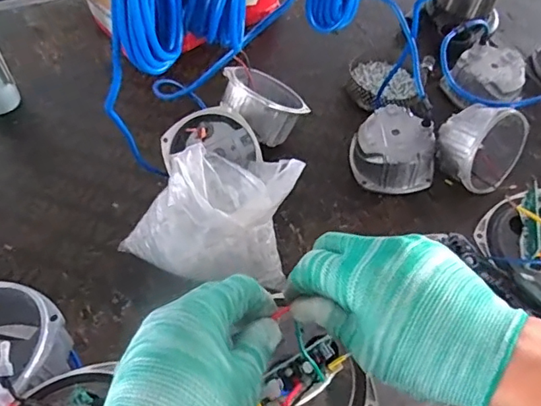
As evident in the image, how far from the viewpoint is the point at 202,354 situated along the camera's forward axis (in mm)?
262

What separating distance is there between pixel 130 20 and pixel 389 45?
710 mm

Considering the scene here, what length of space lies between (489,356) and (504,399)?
24 mm

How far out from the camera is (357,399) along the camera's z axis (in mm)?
381

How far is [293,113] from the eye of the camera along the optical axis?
0.779m

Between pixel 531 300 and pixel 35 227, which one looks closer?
pixel 531 300

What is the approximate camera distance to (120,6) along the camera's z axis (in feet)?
1.430

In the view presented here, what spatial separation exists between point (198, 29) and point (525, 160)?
1.972ft

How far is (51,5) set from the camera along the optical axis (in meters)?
1.050

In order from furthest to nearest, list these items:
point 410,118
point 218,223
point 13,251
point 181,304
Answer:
point 410,118 > point 13,251 > point 218,223 > point 181,304

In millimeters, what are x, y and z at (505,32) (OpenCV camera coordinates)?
(503, -366, 1069)

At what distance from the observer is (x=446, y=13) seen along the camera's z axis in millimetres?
1038

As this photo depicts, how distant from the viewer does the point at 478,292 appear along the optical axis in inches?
11.32

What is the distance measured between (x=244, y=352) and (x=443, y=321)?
0.114 metres

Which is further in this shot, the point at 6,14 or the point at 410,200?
the point at 6,14

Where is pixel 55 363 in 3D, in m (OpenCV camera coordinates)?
(-0.180, 0.135, 0.419)

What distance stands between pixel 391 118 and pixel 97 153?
0.483 metres

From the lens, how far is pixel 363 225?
784 millimetres

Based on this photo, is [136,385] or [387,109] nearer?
[136,385]

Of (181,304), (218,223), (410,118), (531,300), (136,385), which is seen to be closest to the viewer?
(136,385)

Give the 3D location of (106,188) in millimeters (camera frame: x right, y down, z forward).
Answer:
(-254, -22, 773)

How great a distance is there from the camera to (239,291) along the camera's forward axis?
0.306 m

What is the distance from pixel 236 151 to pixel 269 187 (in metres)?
0.200
